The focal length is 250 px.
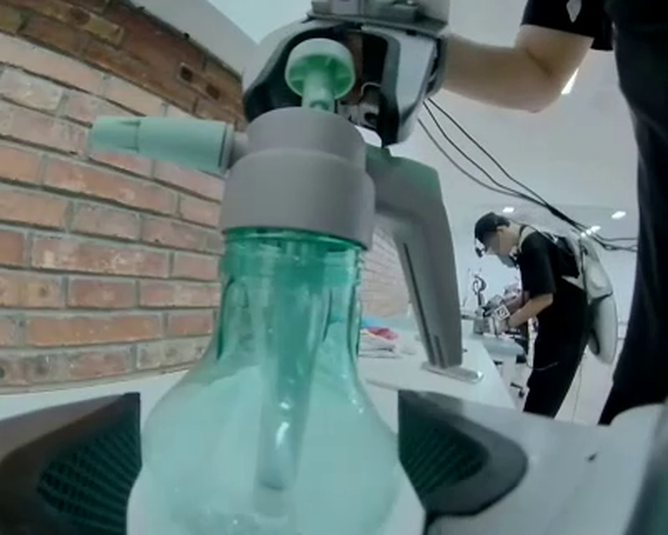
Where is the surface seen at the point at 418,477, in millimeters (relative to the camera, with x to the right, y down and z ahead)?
(31, 68, 69)

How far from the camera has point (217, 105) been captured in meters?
0.473

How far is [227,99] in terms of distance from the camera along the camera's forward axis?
49.6 cm

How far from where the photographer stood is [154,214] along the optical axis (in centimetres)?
36.5

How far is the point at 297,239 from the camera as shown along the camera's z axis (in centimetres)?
7.0

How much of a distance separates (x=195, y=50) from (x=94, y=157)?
351mm

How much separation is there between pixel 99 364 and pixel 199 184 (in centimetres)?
38.6

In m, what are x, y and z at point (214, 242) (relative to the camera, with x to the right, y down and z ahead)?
(-0.254, -0.055, 0.492)

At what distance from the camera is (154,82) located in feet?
1.085

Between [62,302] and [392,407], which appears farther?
[392,407]

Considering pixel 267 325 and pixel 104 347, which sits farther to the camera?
pixel 104 347

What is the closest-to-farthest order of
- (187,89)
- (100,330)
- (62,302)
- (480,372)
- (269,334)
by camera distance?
(269,334), (62,302), (100,330), (187,89), (480,372)

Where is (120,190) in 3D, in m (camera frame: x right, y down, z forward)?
(-0.338, -0.130, 0.305)

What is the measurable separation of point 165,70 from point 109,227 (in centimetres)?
33.7

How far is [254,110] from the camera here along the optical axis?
11.5 centimetres

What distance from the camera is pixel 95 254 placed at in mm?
274

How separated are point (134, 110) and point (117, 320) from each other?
14.57 inches

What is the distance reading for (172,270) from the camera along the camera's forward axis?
0.401m

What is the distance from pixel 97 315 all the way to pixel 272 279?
404mm

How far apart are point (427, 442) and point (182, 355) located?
0.493 meters

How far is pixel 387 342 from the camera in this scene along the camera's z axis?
816 mm

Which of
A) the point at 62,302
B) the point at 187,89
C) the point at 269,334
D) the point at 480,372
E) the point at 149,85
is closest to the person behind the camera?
the point at 269,334

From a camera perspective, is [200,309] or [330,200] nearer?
[330,200]
